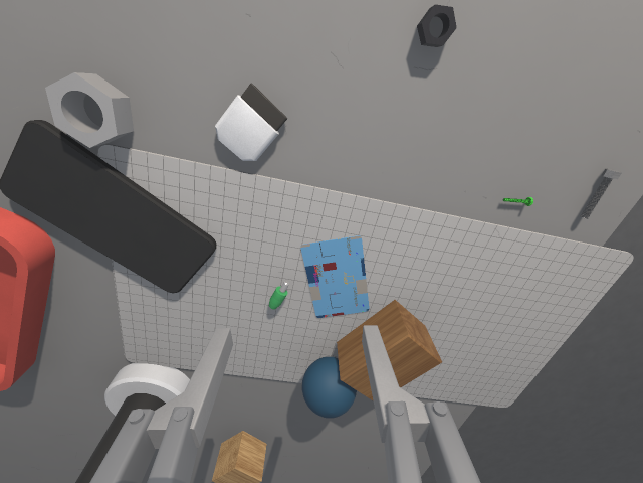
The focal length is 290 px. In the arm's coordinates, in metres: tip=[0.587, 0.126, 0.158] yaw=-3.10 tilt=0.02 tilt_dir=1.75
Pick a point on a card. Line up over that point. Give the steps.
Card: at (337, 276)
Spot straight below the gripper: (304, 230)
Offset right in the picture ~ 0.030 m
Offset up in the picture ~ -0.047 m
Picture right, in the arm's axes = (cos(yaw), sin(yaw)) = (cos(-3.10), sin(-3.10)) = (-0.999, -0.042)
Picture up, in the arm's axes = (-sin(yaw), cos(yaw)) = (0.042, -0.999)
Move = offset right * picture right + offset up * picture up = 0.030 * (-0.999, -0.042) + (-0.047) * (0.042, -0.999) = (-0.032, 0.046) m
New position = tip + move = (0.587, 0.126) + (-0.032, 0.046) = (0.555, 0.172) m
Distance to move = sqrt((-0.032)**2 + 0.046**2) = 0.056 m
Lined up before moving (within 0.02 m)? 0.056 >= 0.02, so no
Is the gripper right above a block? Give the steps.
Block: at (400, 346)
Spot straight below the gripper: (304, 230)
Offset right in the picture ~ 0.081 m
Offset up in the picture ~ -0.088 m
Picture right, in the arm's axes = (cos(yaw), sin(yaw)) = (cos(-3.10), sin(-3.10)) = (-0.999, -0.042)
Picture up, in the arm's axes = (-sin(yaw), cos(yaw)) = (0.042, -0.999)
Move = offset right * picture right + offset up * picture up = 0.081 * (-0.999, -0.042) + (-0.088) * (0.042, -0.999) = (-0.085, 0.085) m
New position = tip + move = (0.587, 0.126) + (-0.085, 0.085) = (0.502, 0.211) m
Distance to move = sqrt((-0.085)**2 + 0.085**2) = 0.120 m
Lined up (within 0.02 m)? 0.120 >= 0.02, so no
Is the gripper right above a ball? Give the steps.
Ball: at (327, 388)
Spot straight below the gripper: (304, 230)
Offset right in the picture ~ 0.019 m
Offset up in the picture ~ -0.144 m
Picture right, in the arm's axes = (cos(yaw), sin(yaw)) = (cos(-3.10), sin(-3.10)) = (-0.999, -0.042)
Picture up, in the arm's axes = (-sin(yaw), cos(yaw)) = (0.042, -0.999)
Move = offset right * picture right + offset up * picture up = 0.019 * (-0.999, -0.042) + (-0.144) * (0.042, -0.999) = (-0.025, 0.143) m
New position = tip + move = (0.587, 0.126) + (-0.025, 0.143) = (0.562, 0.269) m
Distance to move = sqrt((-0.025)**2 + 0.143**2) = 0.145 m
Lined up (within 0.02 m)? 0.145 >= 0.02, so no
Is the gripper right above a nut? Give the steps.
Nut: at (446, 21)
Spot straight below the gripper: (304, 230)
Offset right in the picture ~ 0.094 m
Offset up in the picture ~ 0.143 m
Picture right, in the arm's axes = (cos(yaw), sin(yaw)) = (cos(-3.10), sin(-3.10)) = (-0.999, -0.042)
Picture up, in the arm's axes = (-sin(yaw), cos(yaw)) = (0.042, -0.999)
Move = offset right * picture right + offset up * picture up = 0.094 * (-0.999, -0.042) + 0.143 * (0.042, -0.999) = (-0.088, -0.147) m
New position = tip + move = (0.587, 0.126) + (-0.088, -0.147) = (0.499, -0.021) m
Distance to move = sqrt((-0.088)**2 + (-0.147)**2) = 0.171 m
Lined up (within 0.02 m)? 0.171 >= 0.02, so no
